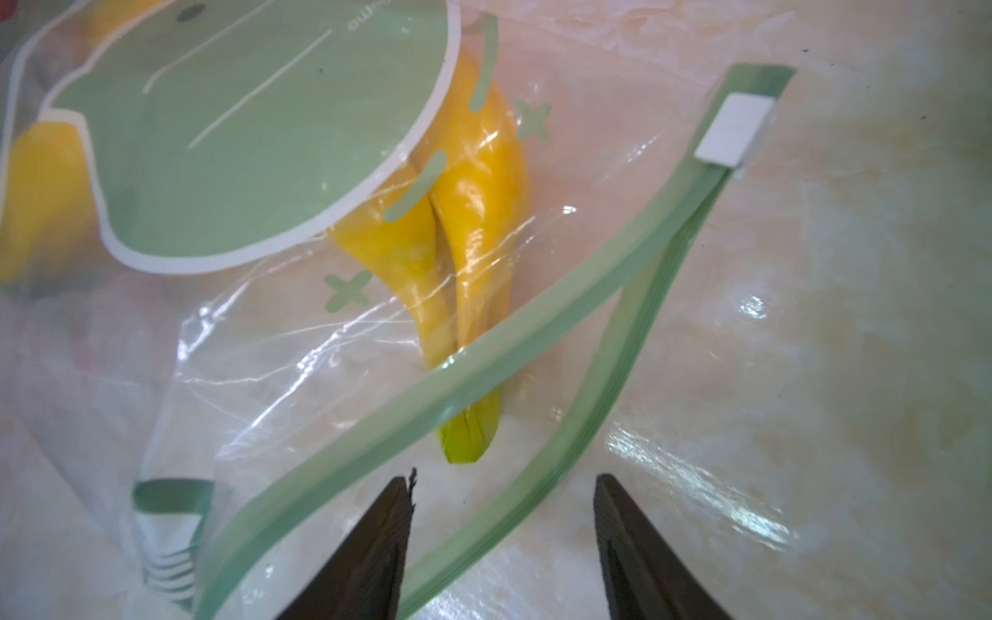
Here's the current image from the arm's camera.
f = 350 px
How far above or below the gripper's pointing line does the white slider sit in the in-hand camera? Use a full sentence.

Looking through the wrist camera, the vertical separation between the gripper's forward line and the white slider is 8.6 centimetres up.

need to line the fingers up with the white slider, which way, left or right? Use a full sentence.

Relative to my fingers, the white slider is on my right.

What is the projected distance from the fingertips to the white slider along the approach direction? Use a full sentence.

The approach depth from the fingertips to the white slider is about 2.5 centimetres.

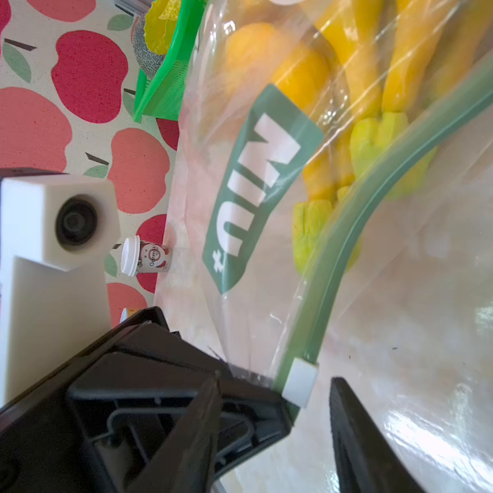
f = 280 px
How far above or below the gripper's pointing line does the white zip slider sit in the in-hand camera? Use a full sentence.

Looking through the wrist camera, the vertical separation between the gripper's forward line and the white zip slider is 0.7 centimetres up.

